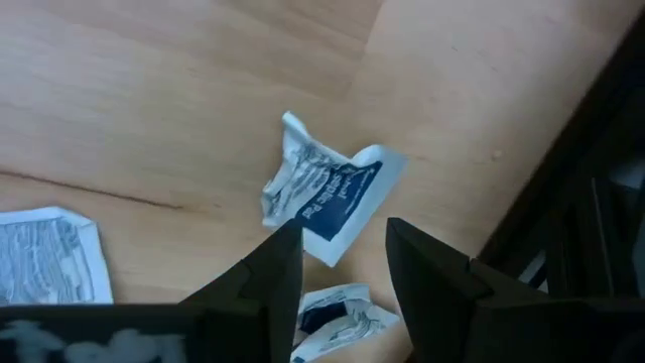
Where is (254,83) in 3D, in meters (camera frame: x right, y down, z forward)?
(-0.020, -0.028, 0.097)

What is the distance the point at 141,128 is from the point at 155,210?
0.097ft

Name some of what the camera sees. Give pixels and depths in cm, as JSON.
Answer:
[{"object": "crumpled blue-printed packet", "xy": [328, 197], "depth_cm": 11.5}, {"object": "black frame rail", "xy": [564, 192], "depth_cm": 11.7}]

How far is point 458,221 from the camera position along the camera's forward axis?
13.4 centimetres

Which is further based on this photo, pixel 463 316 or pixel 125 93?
pixel 125 93

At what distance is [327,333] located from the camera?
131 millimetres

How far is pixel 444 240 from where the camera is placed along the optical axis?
0.453 feet

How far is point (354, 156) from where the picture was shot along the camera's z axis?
0.11m

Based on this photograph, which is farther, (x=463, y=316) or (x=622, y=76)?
(x=622, y=76)

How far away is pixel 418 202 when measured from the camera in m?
0.13

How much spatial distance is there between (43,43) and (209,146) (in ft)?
0.16

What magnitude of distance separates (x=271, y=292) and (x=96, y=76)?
0.255 feet

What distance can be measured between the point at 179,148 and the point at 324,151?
0.149 ft

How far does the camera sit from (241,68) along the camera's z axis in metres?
0.09

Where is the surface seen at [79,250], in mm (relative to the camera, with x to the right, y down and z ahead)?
(-83, 25, 112)

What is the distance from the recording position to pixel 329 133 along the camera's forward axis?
10.7cm

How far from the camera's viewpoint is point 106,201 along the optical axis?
10.8 cm

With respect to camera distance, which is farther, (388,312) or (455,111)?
(388,312)
